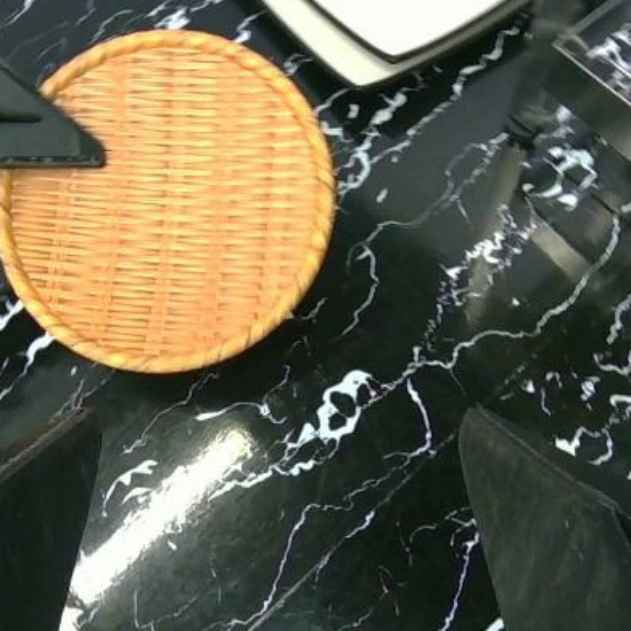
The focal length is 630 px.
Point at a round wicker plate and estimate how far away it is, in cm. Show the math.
Pixel: (160, 259)
Opposite edges: (89, 358), (245, 49)
Apparent size = √((245 − 89)² + (358 − 49)²) = 346 px
Real size ≈ 17.6 cm
Depth = focal length × real size / apparent size = 630 × 17.6 / 346 = 32.0 cm
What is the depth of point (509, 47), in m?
0.413
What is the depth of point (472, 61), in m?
0.414
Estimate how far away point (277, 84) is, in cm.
31.9
